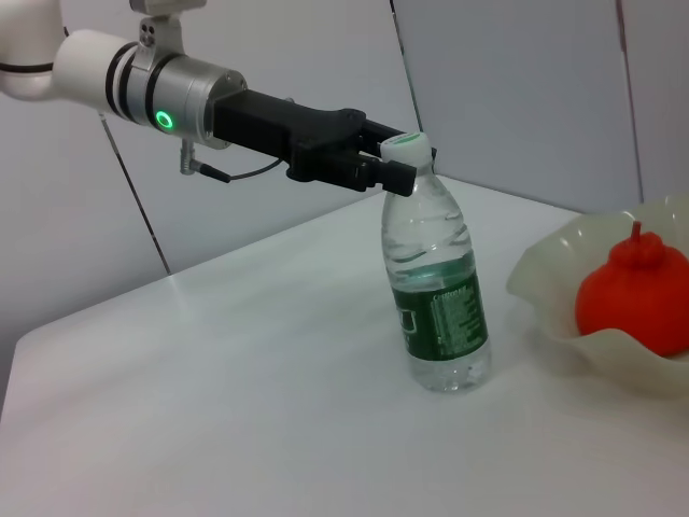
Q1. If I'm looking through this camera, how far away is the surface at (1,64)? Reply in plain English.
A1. 45.3 cm.

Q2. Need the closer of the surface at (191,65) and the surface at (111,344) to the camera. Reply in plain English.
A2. Pretty sure it's the surface at (191,65).

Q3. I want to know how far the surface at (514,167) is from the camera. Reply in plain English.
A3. Approximately 75.4 cm.

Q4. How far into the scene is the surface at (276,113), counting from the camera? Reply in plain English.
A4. Looks like 42.0 cm.

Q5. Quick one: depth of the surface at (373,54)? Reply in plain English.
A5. I'd say 87.6 cm.

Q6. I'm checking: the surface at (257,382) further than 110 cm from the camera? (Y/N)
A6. N.

